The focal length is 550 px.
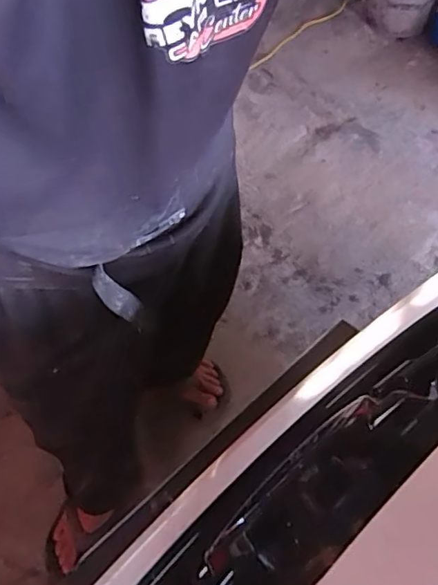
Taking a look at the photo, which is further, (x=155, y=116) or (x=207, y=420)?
(x=207, y=420)

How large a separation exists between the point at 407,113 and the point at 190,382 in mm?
1019

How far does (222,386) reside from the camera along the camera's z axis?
124.7 centimetres

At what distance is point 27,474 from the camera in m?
1.22

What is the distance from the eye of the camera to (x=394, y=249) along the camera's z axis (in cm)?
138.5

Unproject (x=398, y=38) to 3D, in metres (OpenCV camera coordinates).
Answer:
(0.578, -0.819, 1.679)

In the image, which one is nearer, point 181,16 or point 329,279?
point 181,16

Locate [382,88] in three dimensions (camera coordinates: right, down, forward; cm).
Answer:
(50.3, -62.8, 161.5)

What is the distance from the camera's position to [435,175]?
1.44 metres

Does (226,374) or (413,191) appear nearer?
(226,374)

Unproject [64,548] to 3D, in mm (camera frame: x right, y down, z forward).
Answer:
(-293, 488, 1112)

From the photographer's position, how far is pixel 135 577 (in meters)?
0.52

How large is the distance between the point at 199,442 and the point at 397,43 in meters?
1.37

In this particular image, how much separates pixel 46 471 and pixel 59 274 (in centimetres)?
78.7

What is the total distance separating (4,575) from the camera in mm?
1124

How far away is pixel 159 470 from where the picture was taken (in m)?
1.16

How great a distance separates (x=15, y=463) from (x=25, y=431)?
66 millimetres

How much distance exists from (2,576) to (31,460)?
21.6cm

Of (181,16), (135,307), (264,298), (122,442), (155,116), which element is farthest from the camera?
(264,298)

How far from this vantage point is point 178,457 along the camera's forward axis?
117.2 cm

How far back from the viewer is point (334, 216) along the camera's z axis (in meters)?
1.45

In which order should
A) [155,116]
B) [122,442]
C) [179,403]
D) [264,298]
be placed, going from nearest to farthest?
[155,116]
[122,442]
[179,403]
[264,298]

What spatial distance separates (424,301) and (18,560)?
37.85 inches
